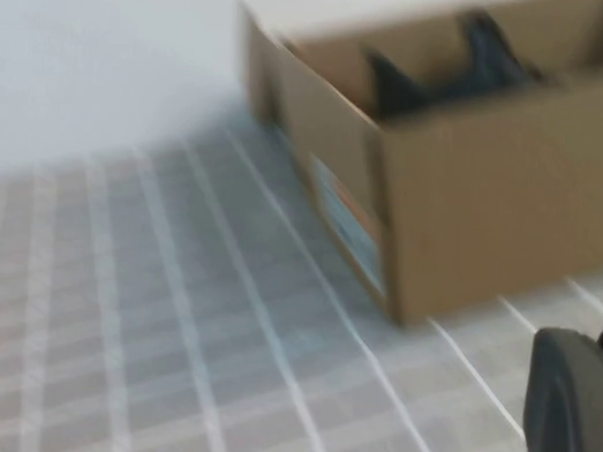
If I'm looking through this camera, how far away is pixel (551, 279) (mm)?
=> 436
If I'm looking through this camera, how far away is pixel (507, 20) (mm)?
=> 582
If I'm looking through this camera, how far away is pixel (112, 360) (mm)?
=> 437
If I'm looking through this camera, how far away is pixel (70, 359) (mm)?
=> 444
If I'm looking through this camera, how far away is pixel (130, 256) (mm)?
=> 548
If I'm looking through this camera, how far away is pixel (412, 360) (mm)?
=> 396
